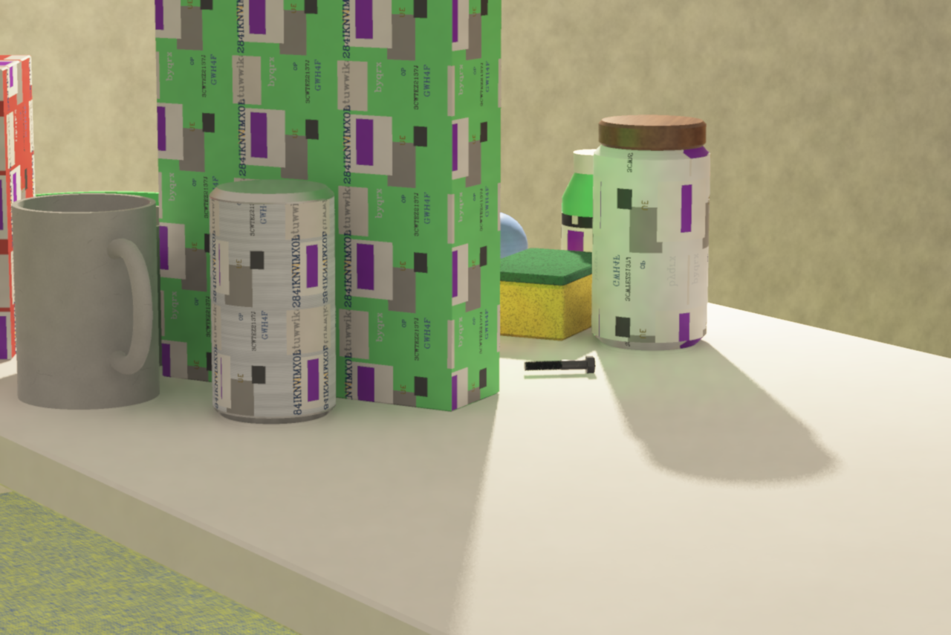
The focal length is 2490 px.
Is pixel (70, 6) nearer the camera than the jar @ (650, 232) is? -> No
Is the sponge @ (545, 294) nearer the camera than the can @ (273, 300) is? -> No
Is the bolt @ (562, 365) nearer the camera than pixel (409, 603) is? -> No
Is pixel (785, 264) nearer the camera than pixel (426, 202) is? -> No
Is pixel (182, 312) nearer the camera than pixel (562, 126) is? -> Yes
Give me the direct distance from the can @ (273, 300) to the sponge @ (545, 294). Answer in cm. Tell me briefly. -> 28 centimeters or so.
